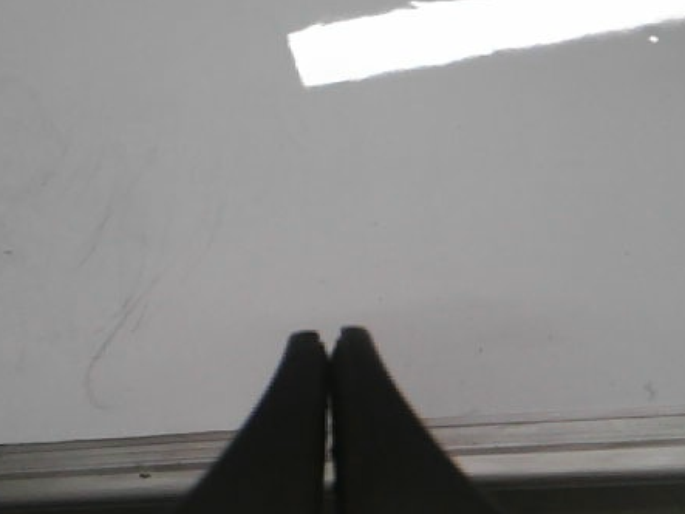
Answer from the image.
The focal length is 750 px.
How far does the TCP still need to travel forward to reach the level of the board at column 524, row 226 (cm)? 12.6 centimeters
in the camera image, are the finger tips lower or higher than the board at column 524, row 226 Lower
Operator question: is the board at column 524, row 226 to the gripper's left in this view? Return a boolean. False
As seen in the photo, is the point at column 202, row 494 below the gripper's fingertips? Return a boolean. True
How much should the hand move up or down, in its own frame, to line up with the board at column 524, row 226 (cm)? Down 3.1 centimeters
